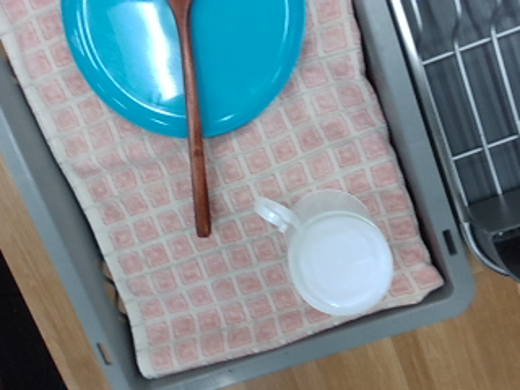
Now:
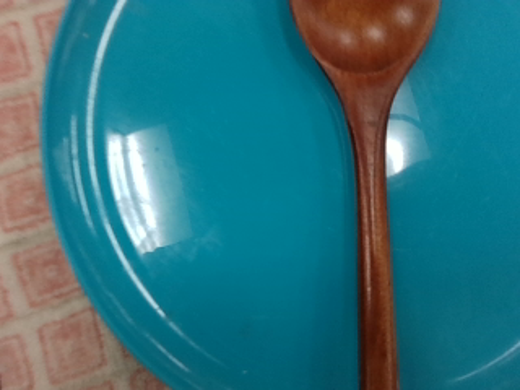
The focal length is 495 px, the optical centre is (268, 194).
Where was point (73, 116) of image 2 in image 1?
[74, 19]
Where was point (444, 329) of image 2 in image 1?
[219, 94]
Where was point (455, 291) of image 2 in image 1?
[223, 80]
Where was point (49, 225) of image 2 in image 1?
[73, 63]
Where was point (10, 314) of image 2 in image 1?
[65, 98]
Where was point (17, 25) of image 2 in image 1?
out of view
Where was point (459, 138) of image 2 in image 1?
[222, 19]
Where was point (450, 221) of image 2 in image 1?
[220, 53]
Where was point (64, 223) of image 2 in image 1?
[78, 62]
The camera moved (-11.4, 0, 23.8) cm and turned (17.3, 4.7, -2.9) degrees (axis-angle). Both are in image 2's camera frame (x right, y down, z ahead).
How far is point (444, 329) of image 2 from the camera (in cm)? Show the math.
In image 1: (219, 94)
Lens distortion: small
With the camera's turn undone = (219, 94) rotated by (-17.3, -4.7, 2.9) degrees = (180, 241)
Shift in x = 180 - 444 = -264 px
Pixels from centre = 180 - 268 = -88 px
Depth = (focal length · move right - pixels from centre · move ahead) / shift = (495 · (-11.4) - (-88) · 23.8) / (-264) = (-5643 - (-2094.4)) / (-264) = -3548.6 / (-264) = 13.4 cm
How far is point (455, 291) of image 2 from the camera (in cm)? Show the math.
In image 1: (223, 80)
Lens distortion: small
With the camera's turn undone = (223, 80) rotated by (-17.3, -4.7, 2.9) degrees = (185, 228)
Shift in x = 185 - 455 = -270 px
Pixels from centre = 185 - 268 = -83 px
Depth = (focal length · move right - pixels from centre · move ahead) / shift = (495 · (-11.4) - (-83) · 23.8) / (-270) = (-5643 - (-1975.4)) / (-270) = -3667.6 / (-270) = 13.6 cm
